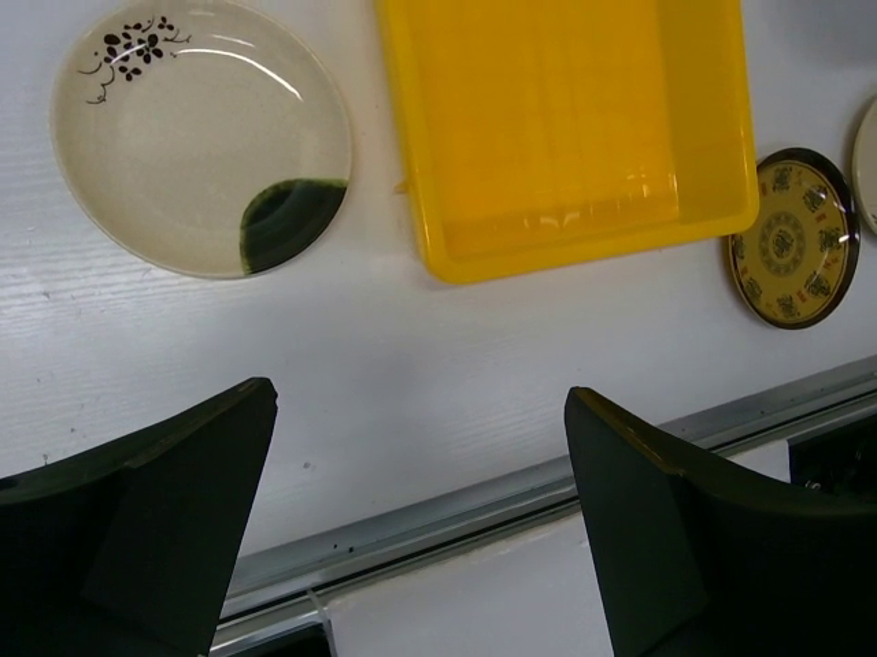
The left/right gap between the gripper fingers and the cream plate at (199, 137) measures 130 mm to the left.
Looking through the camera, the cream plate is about 301 mm away.
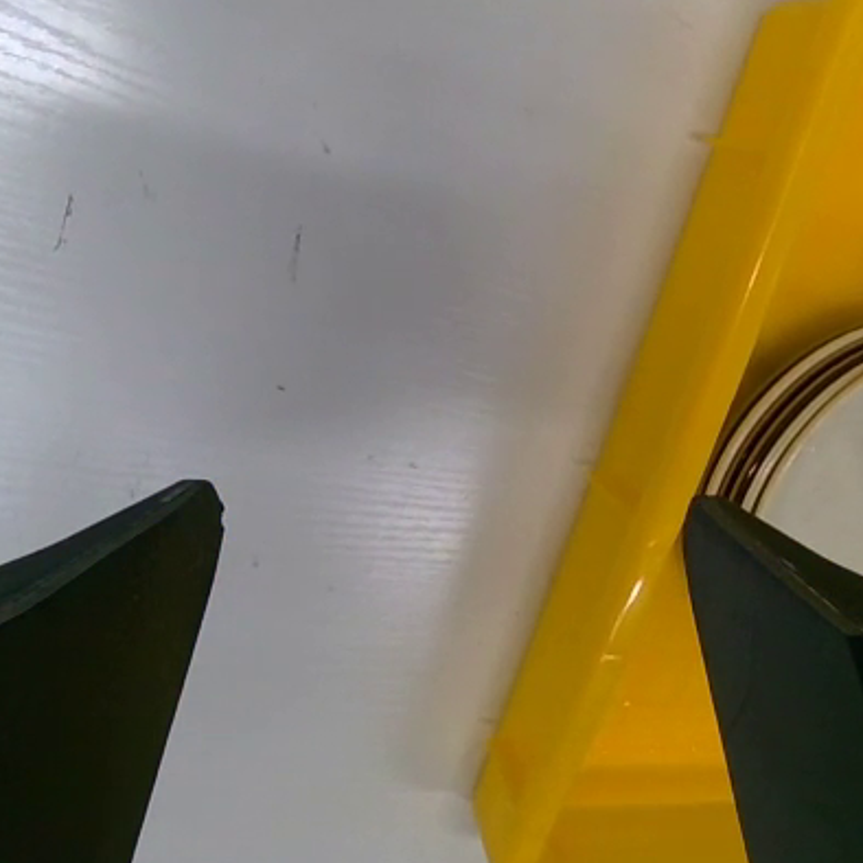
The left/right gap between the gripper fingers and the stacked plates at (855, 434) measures 143 mm to the right.
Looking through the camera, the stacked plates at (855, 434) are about 316 mm away.
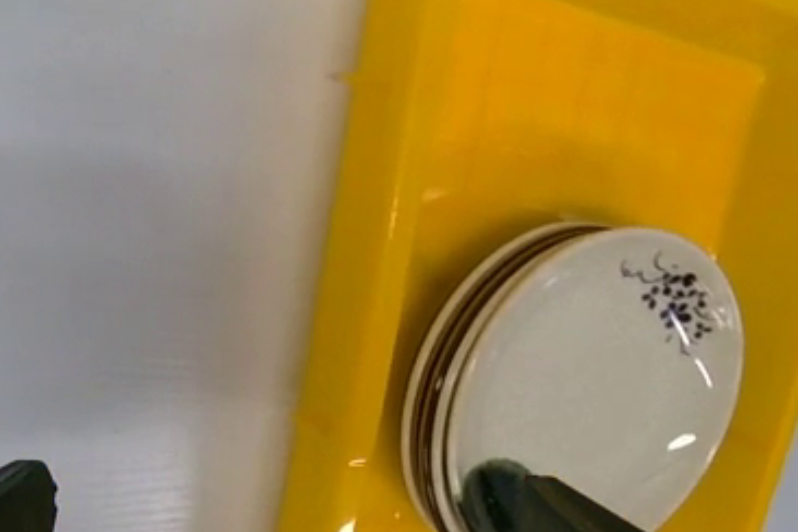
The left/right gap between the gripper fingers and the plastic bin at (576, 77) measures 112 mm to the right.
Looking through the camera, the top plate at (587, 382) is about 364 mm away.
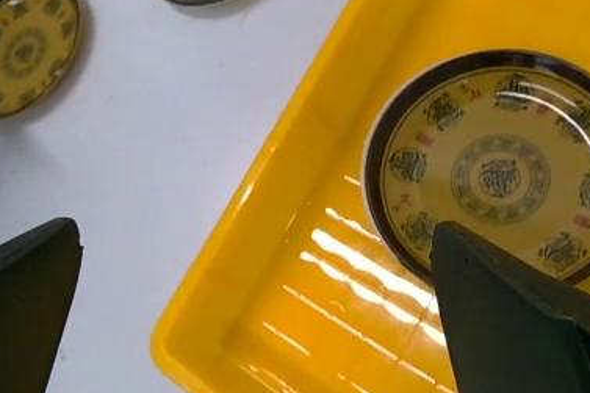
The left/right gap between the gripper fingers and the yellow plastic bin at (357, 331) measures 55 mm to the right.
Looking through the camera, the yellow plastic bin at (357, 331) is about 380 mm away.
